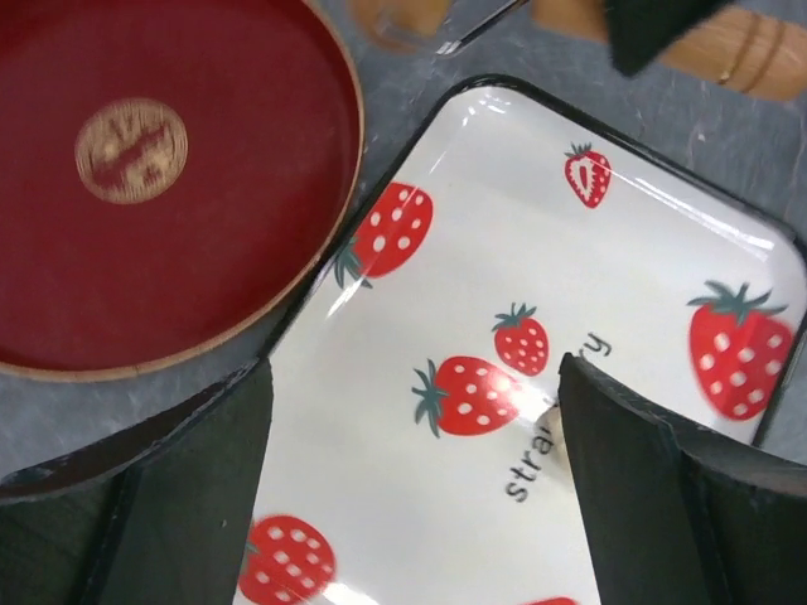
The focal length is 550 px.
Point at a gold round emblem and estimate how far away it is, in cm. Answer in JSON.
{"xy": [131, 144], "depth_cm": 35.3}
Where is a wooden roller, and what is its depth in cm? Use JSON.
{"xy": [748, 51], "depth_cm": 21.2}
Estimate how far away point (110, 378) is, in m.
0.296
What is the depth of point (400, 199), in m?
0.345
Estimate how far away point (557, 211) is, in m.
0.351
